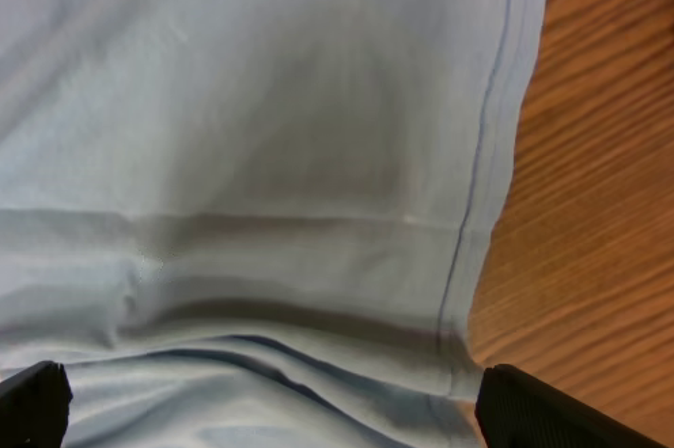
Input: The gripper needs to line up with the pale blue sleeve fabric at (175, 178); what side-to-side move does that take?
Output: left: 43 mm
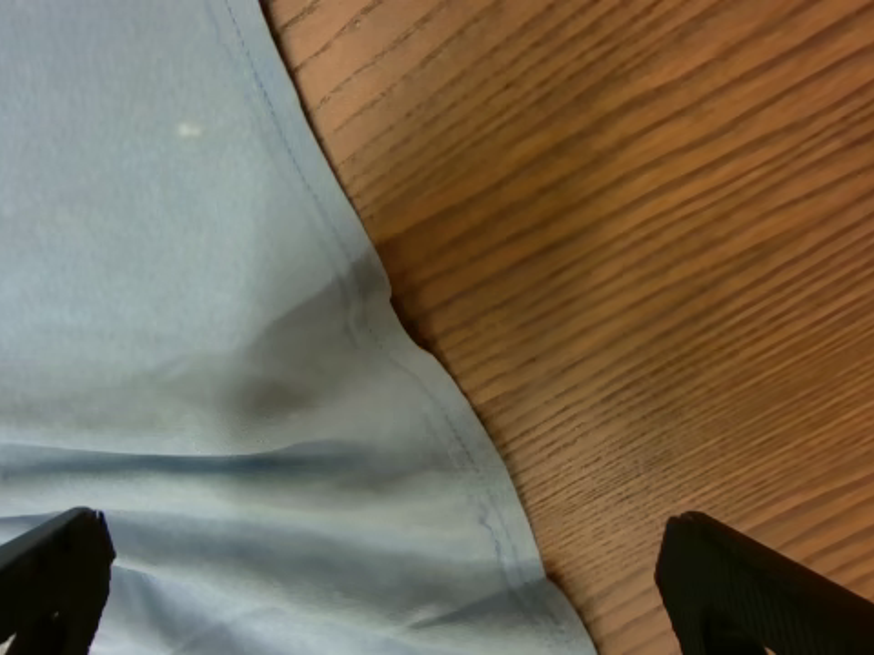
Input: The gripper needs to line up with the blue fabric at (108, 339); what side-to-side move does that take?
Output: left: 97 mm
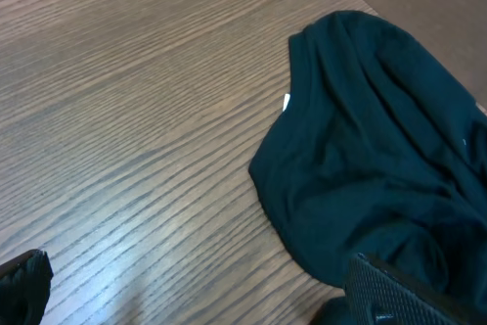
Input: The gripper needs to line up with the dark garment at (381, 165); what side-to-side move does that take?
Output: right: 159 mm
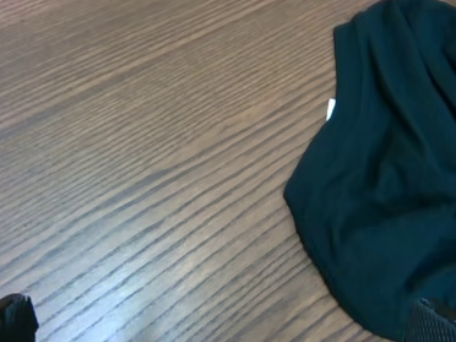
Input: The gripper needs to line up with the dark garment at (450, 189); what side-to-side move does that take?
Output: right: 159 mm
